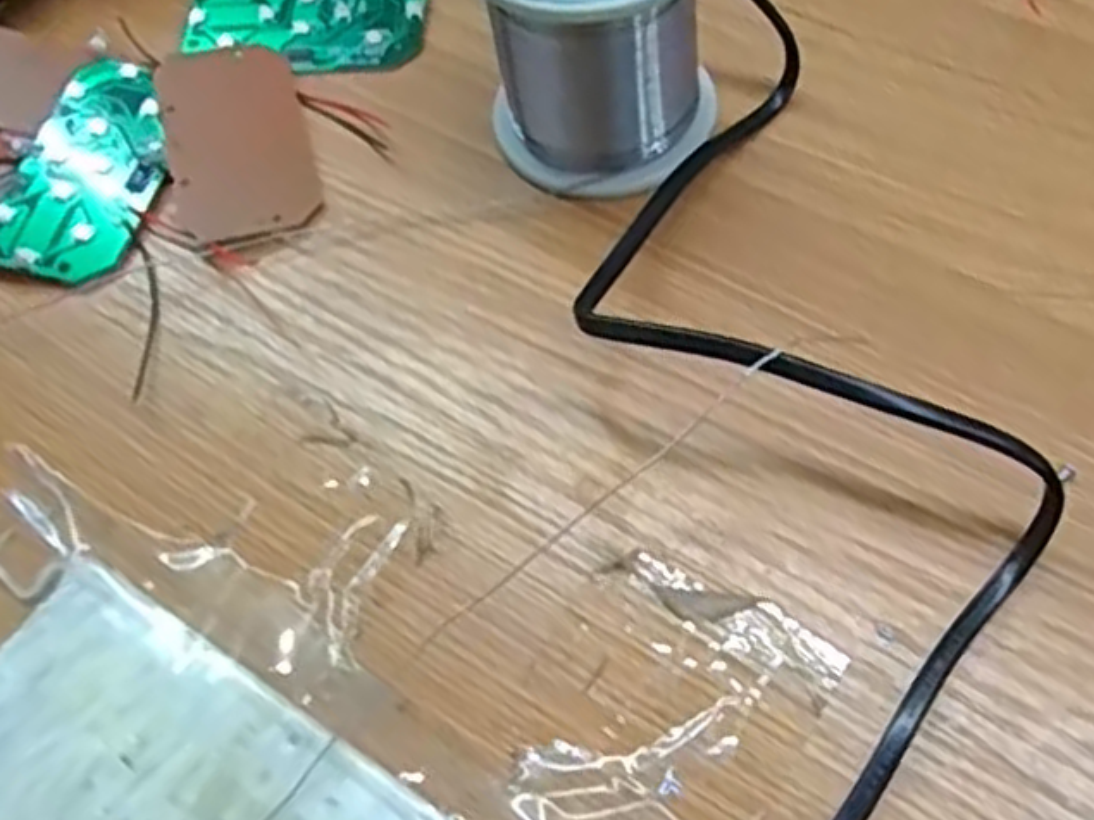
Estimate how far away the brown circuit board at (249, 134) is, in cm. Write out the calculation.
Opposite edges: (226, 49), (251, 238)
Actual size: about 5.4 cm
Size in pixels = sqrt((251 - 226)^2 + (238 - 49)^2) = 191 px
Focal length: about 1110 px
Distance = focal length * actual size / size in pixels = 1110 * 5.4 / 191 = 31.4 cm
